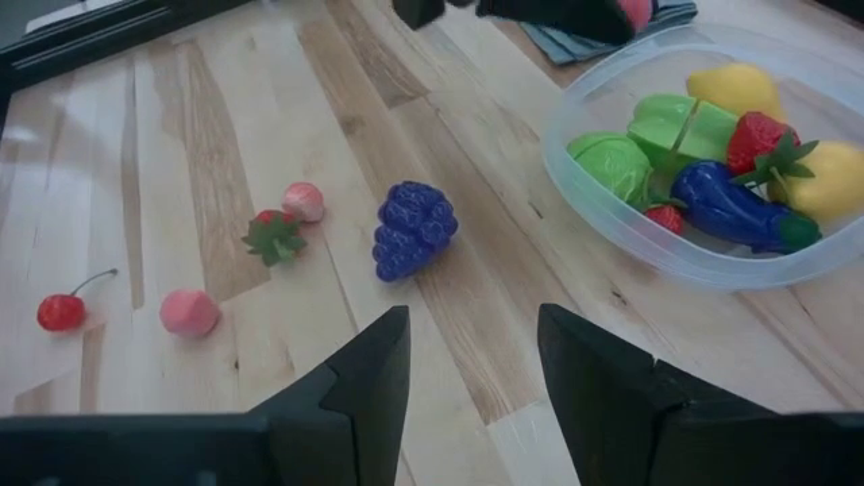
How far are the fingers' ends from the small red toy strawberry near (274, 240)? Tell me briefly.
Distance is 0.215 m.
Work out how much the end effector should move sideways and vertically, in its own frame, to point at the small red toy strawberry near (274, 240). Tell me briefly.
Shift 0.115 m left and 0.043 m down.
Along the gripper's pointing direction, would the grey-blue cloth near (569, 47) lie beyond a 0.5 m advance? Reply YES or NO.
NO
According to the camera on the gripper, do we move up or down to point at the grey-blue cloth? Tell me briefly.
Go up to aim at the grey-blue cloth.
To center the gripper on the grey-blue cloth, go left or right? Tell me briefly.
Right, judging by the image.
